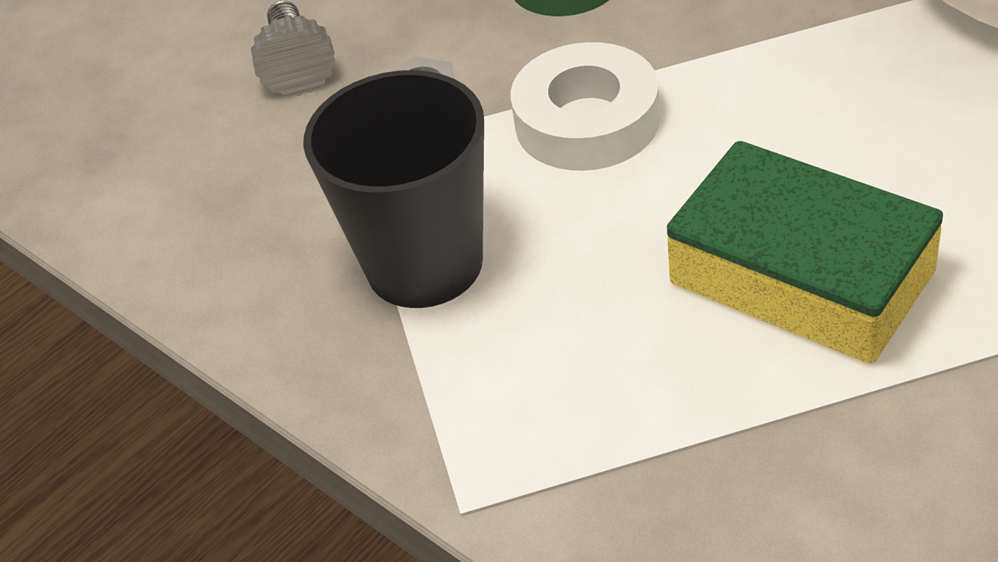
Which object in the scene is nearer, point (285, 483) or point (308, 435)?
point (308, 435)

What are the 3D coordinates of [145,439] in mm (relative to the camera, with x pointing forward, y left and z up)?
(1416, 336, -151)

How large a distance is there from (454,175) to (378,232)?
3.9cm

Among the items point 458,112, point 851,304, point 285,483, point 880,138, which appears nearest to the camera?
point 851,304

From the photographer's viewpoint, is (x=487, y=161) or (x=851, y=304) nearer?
(x=851, y=304)

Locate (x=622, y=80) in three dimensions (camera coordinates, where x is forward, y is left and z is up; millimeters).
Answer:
(658, -55, 88)

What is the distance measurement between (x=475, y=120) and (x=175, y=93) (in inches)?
8.59

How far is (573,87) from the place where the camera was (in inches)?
26.63

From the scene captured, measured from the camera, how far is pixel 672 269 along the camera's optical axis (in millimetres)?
589

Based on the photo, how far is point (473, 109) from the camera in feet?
1.874

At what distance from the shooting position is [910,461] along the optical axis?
52.8cm

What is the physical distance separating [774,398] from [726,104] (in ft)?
0.552

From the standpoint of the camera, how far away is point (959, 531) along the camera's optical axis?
507 mm

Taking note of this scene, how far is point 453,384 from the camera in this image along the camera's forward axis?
0.576 meters

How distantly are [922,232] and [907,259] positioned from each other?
0.050 ft

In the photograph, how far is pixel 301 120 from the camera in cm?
70.0

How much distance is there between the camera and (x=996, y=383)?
0.547m

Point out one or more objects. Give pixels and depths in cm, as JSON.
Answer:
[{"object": "sponge", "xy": [805, 249], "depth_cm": 55.6}]
